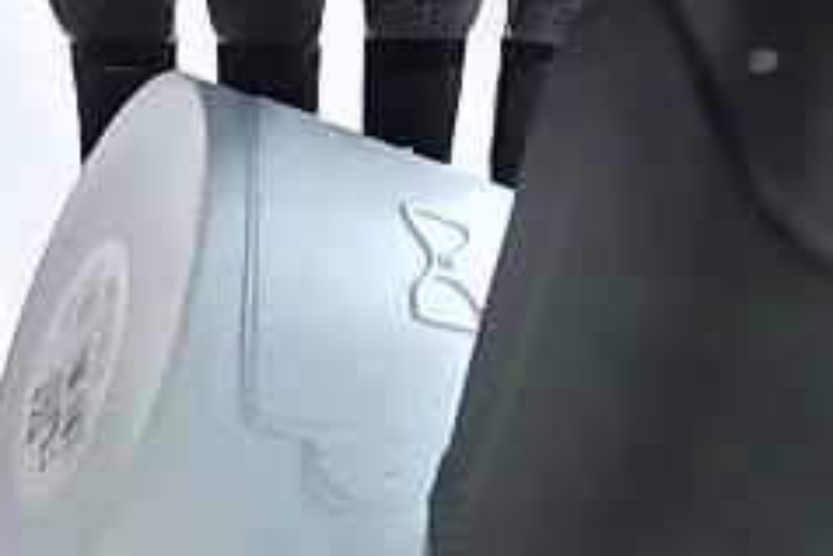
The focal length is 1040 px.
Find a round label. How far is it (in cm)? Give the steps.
Pixel: (71, 372)
Edge pixels: (28, 502), (115, 243)
Size in pixels = √((115 − 28)² + (502 − 243)²) = 273 px
Real size ≈ 3.1 cm
Distance = focal length × real size / size in pixels = 1040 × 3.1 / 273 = 11.8 cm
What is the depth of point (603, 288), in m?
0.058
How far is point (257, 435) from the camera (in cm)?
10.4
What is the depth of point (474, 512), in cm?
6.8
